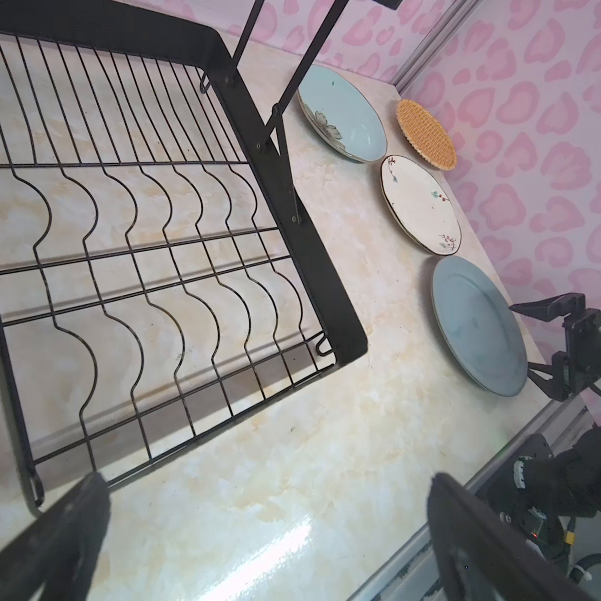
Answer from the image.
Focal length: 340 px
The forward offset of the black dish rack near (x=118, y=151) from the gripper's fingertips along the approach axis is 32.1 centimeters.
In my own camera frame, to point at the black dish rack I have to go up.
From the hand's current position, the black dish rack is to the left.
